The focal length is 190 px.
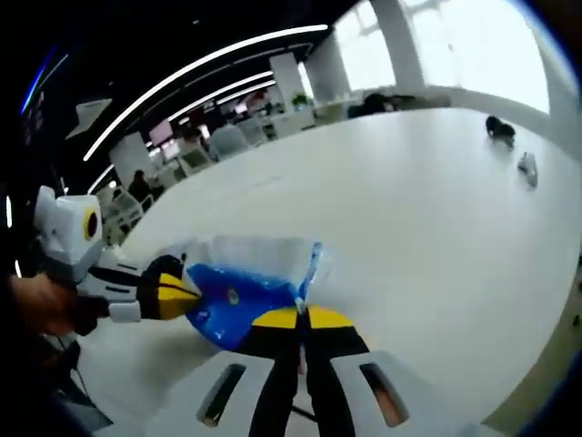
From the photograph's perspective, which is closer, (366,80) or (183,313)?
(183,313)

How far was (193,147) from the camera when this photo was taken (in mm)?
2174

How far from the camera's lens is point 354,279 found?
198mm

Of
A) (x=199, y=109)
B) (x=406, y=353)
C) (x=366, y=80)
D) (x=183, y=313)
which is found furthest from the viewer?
(x=366, y=80)

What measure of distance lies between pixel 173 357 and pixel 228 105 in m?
6.145

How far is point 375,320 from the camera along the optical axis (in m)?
0.153

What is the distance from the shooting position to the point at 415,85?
5.943 feet

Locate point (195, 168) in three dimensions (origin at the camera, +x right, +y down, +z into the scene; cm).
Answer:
(-151.4, -77.1, 243.7)

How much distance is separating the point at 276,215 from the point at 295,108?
336.4 centimetres

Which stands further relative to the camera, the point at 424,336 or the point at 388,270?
the point at 388,270

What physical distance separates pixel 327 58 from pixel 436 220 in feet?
17.752

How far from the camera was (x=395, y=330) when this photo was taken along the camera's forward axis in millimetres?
138

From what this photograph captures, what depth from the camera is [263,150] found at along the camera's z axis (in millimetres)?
857

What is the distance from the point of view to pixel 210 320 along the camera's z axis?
0.464ft

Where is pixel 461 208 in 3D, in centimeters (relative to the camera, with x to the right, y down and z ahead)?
(24.7, -2.0, 21.9)

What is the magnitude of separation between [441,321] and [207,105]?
3692 mm

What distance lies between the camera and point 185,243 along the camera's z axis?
0.344 m

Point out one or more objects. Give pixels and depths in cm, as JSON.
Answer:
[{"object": "blue plastic bag", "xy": [241, 296], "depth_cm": 14.7}]
